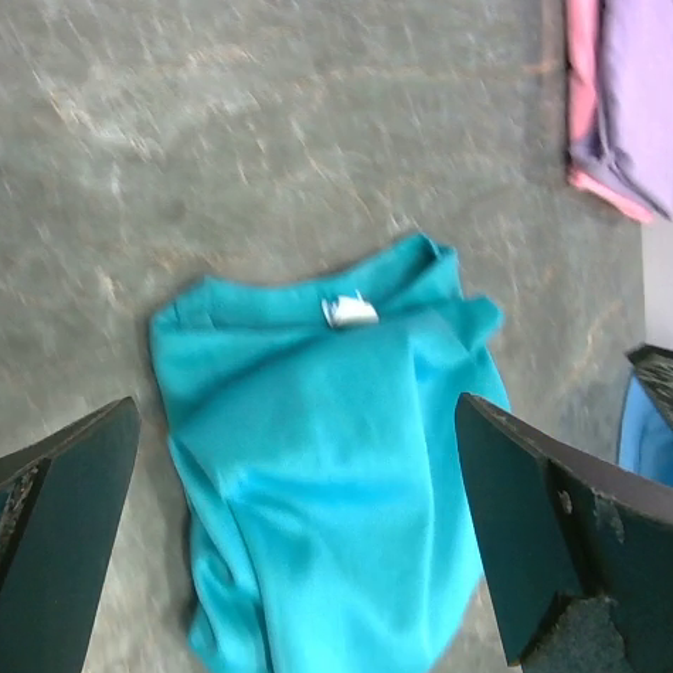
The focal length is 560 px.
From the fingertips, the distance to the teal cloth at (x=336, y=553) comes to 0.11 metres.
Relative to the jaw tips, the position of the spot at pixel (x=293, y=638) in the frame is lower.
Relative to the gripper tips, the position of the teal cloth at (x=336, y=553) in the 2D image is lower.
